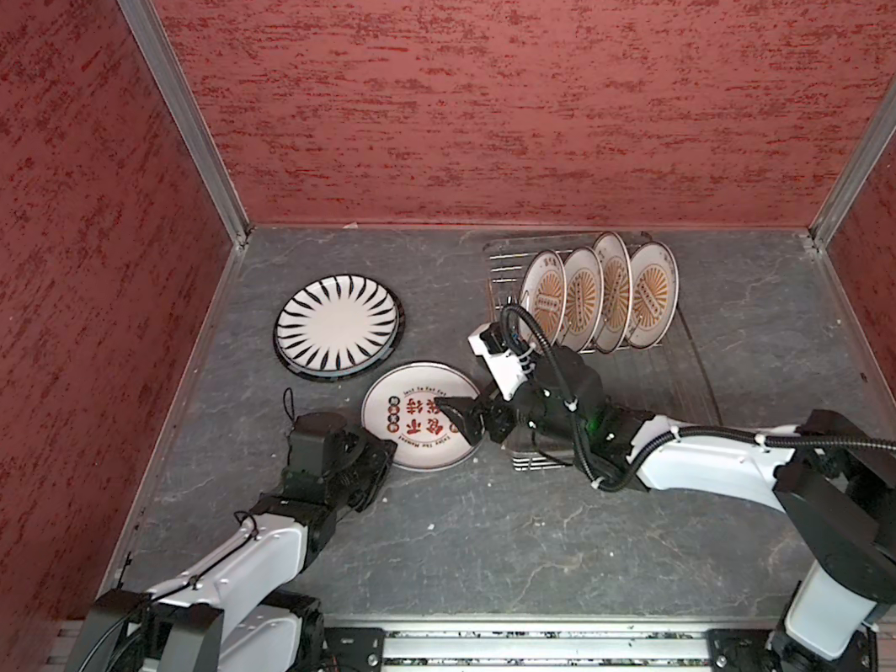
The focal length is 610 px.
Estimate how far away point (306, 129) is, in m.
1.101
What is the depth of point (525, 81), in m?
1.020
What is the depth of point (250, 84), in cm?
103.0
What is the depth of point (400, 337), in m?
1.061
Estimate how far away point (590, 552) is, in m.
0.840
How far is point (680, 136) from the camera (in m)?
1.105
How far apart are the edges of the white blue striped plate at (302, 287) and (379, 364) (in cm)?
22.1
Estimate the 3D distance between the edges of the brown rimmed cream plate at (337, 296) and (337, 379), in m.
0.164
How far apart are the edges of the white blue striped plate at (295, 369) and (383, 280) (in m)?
0.215
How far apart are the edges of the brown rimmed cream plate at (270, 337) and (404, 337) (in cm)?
22.7
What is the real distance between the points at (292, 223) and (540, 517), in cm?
79.0
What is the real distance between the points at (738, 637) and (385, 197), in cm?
93.9
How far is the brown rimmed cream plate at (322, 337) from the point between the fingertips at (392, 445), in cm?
24.6
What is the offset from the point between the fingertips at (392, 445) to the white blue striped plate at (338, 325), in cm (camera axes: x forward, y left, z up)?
15.3, 12.3, 17.0
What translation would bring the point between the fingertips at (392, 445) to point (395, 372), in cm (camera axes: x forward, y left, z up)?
8.4, 1.0, 9.8
